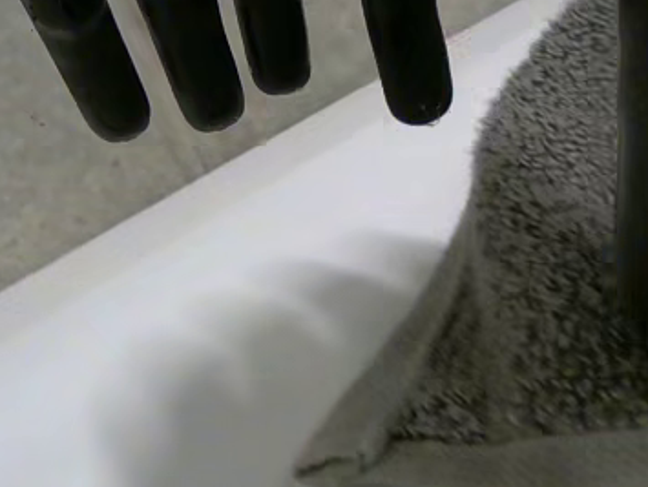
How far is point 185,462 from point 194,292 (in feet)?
0.385

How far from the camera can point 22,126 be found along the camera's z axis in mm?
480

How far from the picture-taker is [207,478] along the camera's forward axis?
17.2 centimetres

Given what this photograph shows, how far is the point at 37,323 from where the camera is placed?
36.0cm

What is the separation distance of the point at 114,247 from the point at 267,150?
129 millimetres

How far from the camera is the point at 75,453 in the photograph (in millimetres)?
212

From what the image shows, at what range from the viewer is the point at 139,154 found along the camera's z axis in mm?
512

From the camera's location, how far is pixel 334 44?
56.9 centimetres

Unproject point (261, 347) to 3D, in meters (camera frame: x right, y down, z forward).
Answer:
(-0.018, 0.032, 0.221)

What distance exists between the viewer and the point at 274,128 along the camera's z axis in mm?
553

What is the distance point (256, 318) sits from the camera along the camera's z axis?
9.51 inches

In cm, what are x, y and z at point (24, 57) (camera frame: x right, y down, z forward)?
(-19.2, -12.0, 47.6)

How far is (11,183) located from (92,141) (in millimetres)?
57

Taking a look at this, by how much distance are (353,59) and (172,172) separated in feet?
0.564

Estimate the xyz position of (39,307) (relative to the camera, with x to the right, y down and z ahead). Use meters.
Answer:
(-0.149, 0.034, 0.390)

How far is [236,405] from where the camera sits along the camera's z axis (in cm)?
19.6

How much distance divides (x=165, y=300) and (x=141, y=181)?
0.231m

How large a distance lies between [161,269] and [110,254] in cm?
9.4
